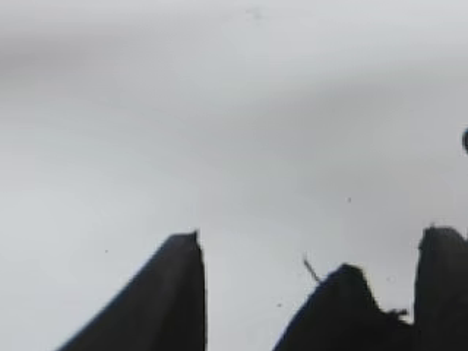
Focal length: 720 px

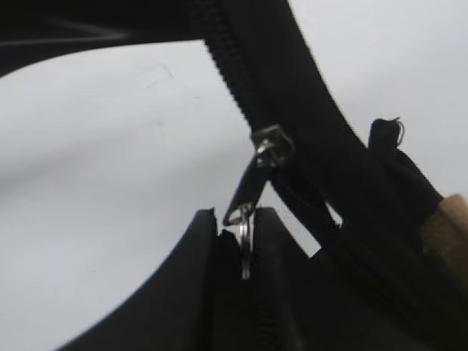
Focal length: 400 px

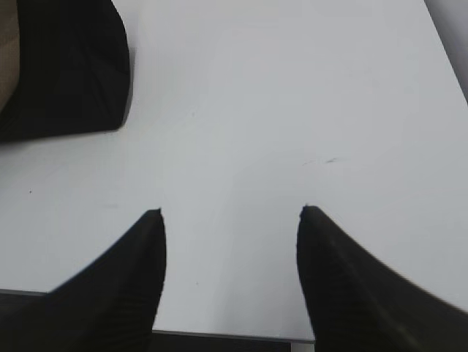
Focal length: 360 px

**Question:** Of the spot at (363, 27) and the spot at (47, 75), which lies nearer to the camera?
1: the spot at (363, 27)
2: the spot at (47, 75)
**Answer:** 2: the spot at (47, 75)

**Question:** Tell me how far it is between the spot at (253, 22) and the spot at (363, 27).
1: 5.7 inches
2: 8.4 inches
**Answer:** 1: 5.7 inches

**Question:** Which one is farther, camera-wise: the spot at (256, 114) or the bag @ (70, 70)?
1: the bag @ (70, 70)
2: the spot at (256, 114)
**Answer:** 2: the spot at (256, 114)

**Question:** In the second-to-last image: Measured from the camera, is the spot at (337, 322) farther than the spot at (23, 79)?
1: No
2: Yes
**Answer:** 1: No

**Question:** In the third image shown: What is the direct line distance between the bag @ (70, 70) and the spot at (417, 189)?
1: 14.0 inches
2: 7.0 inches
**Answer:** 1: 14.0 inches

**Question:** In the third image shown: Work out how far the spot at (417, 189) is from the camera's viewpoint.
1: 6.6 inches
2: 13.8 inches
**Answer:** 2: 13.8 inches

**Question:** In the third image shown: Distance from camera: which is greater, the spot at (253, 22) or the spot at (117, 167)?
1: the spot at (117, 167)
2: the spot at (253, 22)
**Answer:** 2: the spot at (253, 22)

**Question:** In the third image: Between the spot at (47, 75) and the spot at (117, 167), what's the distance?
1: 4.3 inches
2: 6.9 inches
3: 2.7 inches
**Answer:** 1: 4.3 inches

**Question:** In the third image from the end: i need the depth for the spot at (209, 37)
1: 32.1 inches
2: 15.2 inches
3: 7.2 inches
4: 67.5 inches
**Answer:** 2: 15.2 inches

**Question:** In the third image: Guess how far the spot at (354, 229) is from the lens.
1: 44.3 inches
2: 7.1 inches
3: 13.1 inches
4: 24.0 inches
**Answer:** 3: 13.1 inches

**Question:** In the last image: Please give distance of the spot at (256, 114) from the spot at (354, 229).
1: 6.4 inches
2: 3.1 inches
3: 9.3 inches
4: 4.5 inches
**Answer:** 1: 6.4 inches

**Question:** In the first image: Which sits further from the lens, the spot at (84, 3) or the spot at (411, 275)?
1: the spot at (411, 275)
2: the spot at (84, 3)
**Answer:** 2: the spot at (84, 3)

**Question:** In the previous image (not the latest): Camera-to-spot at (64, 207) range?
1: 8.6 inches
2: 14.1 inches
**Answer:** 2: 14.1 inches

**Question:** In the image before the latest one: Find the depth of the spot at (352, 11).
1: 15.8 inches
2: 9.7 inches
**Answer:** 1: 15.8 inches

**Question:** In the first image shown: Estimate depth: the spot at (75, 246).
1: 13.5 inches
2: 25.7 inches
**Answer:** 1: 13.5 inches

